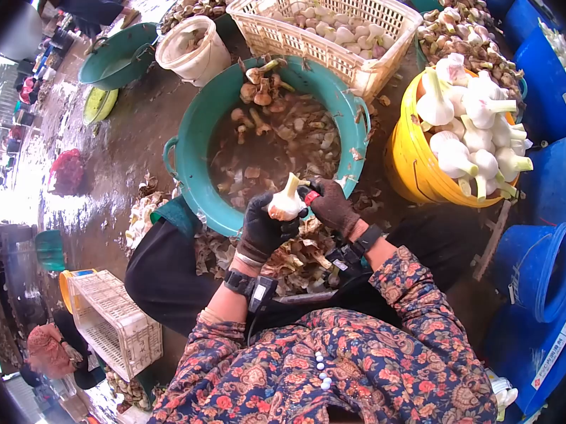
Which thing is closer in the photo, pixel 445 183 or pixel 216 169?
pixel 445 183

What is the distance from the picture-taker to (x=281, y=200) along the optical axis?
36.1cm

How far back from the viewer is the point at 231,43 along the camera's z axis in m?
0.76

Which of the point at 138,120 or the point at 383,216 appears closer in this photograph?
the point at 383,216

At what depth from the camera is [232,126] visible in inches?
26.32

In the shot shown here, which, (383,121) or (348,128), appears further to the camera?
(383,121)

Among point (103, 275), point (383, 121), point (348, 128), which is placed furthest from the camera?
point (103, 275)

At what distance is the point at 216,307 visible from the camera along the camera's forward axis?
0.35 meters

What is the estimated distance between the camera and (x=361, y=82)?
47.9 cm

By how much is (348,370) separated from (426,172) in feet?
1.13

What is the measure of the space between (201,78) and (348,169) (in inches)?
26.05

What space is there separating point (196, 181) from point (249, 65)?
39.8 cm

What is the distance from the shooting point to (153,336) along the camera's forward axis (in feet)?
2.61

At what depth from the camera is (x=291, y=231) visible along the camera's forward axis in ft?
1.26

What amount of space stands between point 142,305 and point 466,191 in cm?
66.6

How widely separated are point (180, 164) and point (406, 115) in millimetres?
609

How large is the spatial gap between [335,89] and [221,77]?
34.6cm

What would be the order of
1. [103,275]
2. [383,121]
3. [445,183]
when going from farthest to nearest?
[103,275], [383,121], [445,183]

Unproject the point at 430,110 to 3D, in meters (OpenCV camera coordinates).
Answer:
(0.236, -0.165, 0.262)

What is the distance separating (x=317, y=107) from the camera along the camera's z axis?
63.0cm

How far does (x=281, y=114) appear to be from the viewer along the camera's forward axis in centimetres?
64.0

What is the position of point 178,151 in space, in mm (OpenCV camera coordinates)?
(-323, -189, 604)

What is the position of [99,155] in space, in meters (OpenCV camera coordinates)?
(-1.144, -0.355, 0.967)
